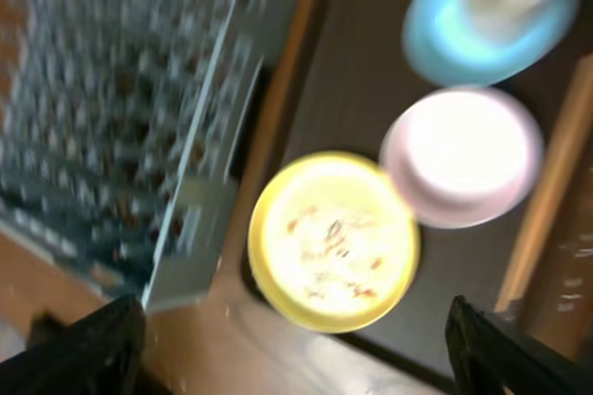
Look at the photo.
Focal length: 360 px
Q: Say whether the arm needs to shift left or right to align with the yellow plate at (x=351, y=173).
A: right
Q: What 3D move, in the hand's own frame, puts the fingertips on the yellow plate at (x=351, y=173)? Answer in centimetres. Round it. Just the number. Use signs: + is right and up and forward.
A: (6, -7, 29)
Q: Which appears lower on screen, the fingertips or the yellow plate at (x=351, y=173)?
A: the fingertips
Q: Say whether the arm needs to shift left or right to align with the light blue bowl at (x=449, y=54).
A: right
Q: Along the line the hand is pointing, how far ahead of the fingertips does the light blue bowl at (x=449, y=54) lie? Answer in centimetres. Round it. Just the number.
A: 30
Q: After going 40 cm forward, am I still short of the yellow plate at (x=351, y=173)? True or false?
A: false
